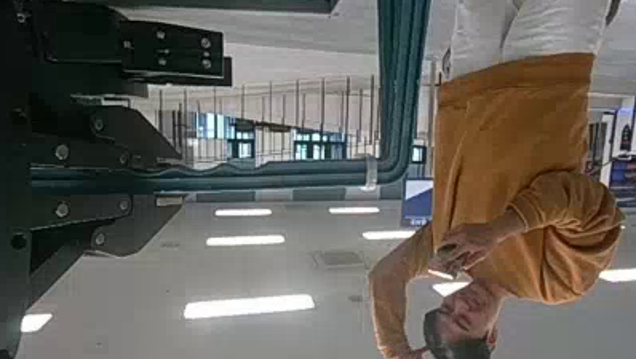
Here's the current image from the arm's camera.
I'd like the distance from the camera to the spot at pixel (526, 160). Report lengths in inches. ~36.0 inches.
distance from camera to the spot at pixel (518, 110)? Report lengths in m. ~0.929 meters.
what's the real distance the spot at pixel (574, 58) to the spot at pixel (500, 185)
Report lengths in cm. ~37.5 centimeters.
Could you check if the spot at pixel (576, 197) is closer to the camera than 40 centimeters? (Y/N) N.
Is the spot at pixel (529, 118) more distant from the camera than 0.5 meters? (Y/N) Y.
